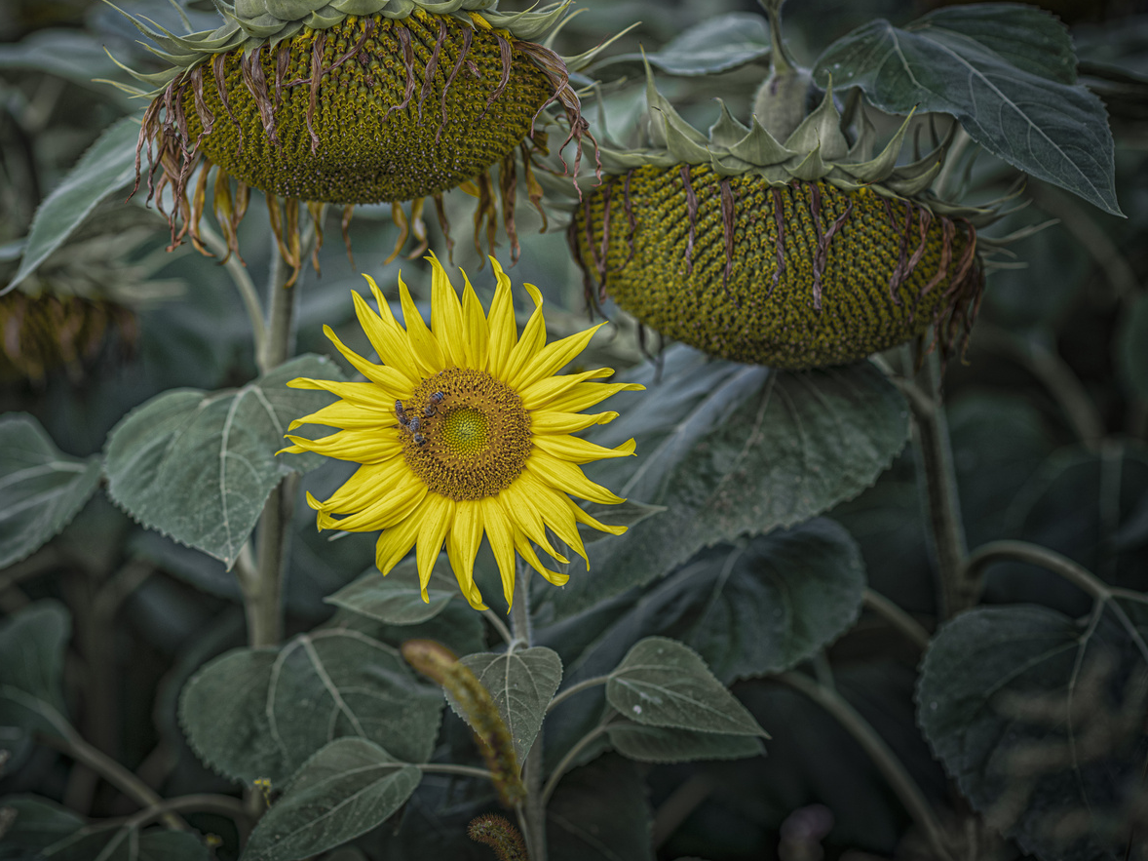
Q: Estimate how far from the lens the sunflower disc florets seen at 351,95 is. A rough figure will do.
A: About 58 centimetres.
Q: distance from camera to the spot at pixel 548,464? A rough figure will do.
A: About 60 centimetres.
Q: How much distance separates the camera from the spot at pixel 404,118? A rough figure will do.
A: About 59 centimetres.
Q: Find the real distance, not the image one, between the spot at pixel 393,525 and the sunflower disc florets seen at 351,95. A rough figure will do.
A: About 18 centimetres.
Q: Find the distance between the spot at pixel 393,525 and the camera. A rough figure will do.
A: About 61 centimetres.
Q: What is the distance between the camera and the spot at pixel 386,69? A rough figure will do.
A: About 58 centimetres.
